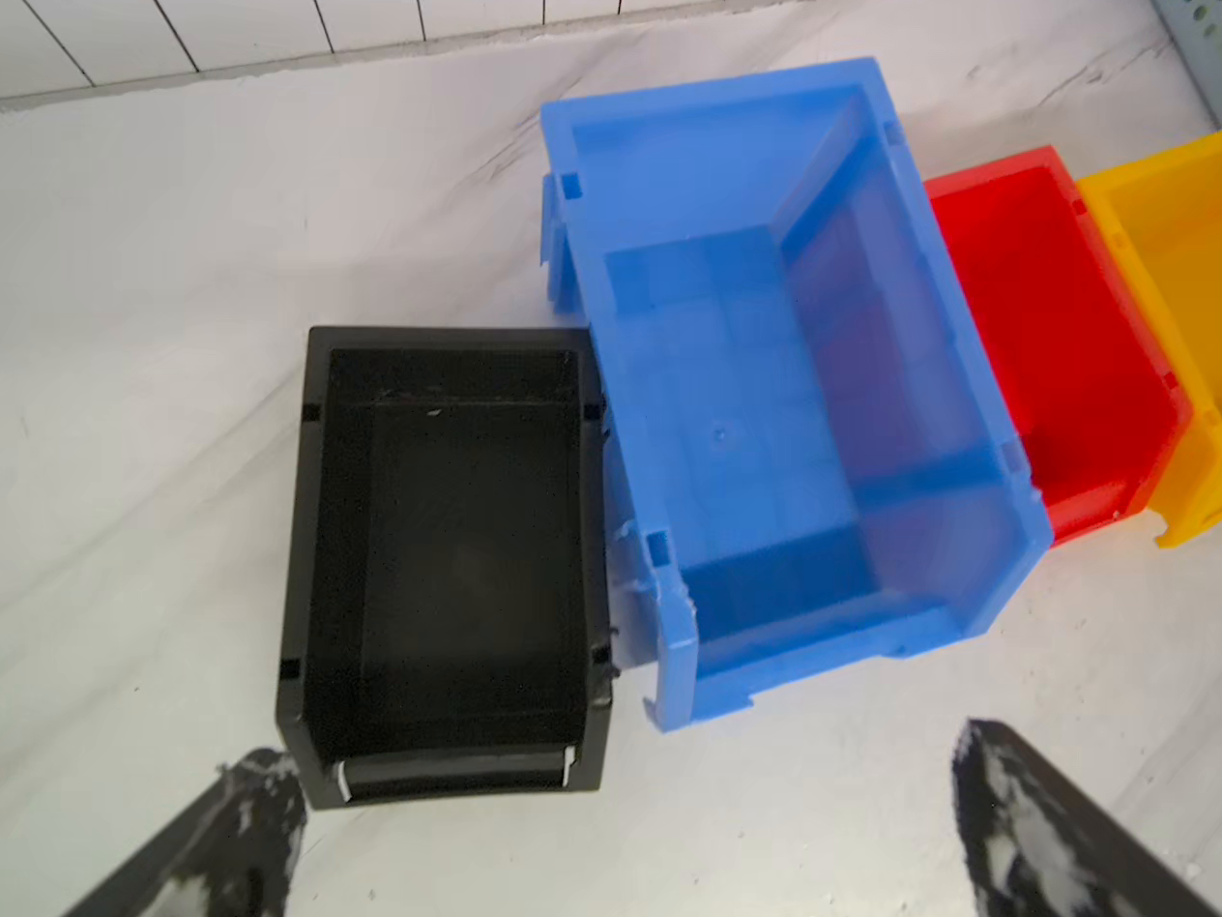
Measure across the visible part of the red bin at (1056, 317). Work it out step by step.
Physical size ≈ 17.4 cm
Edges: (1006, 159), (1135, 512)
Size in pixels = √((1135 − 1006)² + (512 − 159)²) = 376 px
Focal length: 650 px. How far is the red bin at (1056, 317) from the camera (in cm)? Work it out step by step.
Depth = focal length × physical size / size in pixels = 650 × 17.4 / 376 = 30.1 cm
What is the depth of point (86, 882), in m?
0.274
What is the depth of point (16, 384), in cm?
31.9
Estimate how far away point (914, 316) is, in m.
0.273
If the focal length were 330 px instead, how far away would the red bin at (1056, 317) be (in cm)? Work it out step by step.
Depth = focal length × physical size / size in pixels = 330 × 17.4 / 376 = 15.3 cm
